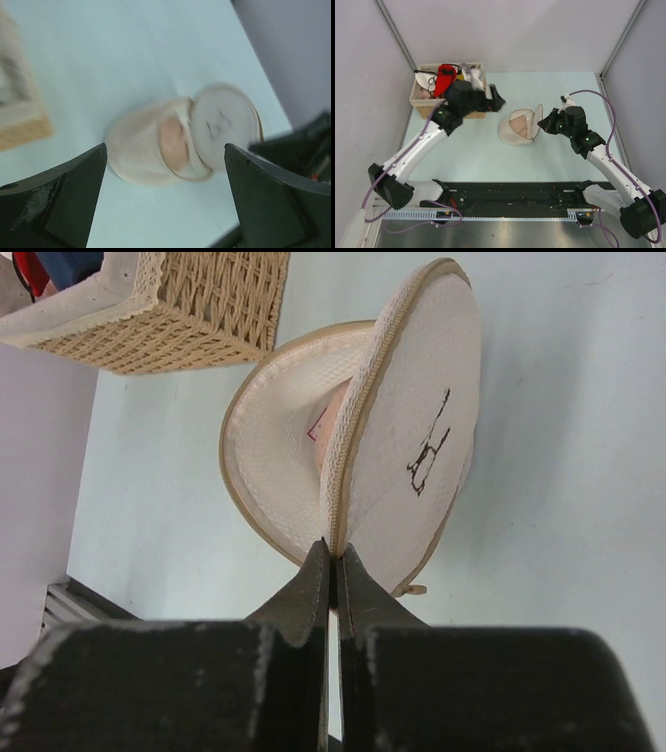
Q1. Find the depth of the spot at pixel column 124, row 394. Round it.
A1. ~64 centimetres

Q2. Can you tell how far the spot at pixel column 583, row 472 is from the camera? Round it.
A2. ~27 centimetres

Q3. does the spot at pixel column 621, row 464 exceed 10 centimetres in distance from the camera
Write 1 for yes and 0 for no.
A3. 1

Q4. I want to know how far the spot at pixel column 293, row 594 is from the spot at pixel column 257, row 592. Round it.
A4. ~36 centimetres

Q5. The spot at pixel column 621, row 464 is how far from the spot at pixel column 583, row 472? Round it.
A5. ~2 centimetres

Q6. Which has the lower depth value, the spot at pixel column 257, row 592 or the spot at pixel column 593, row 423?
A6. the spot at pixel column 593, row 423

